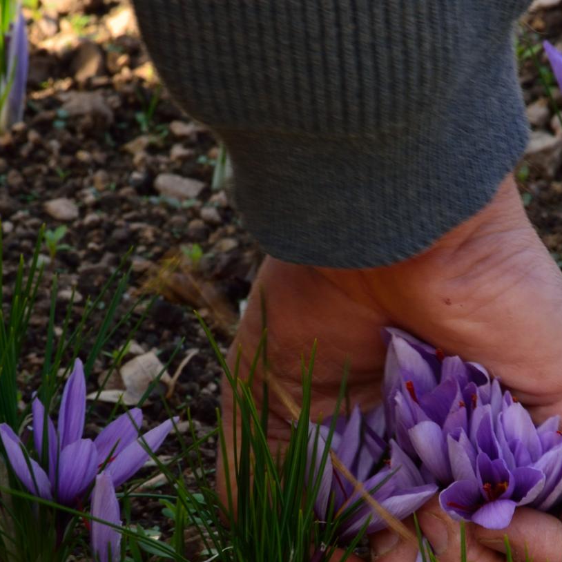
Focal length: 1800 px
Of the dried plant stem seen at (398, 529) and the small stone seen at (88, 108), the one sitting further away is the small stone.
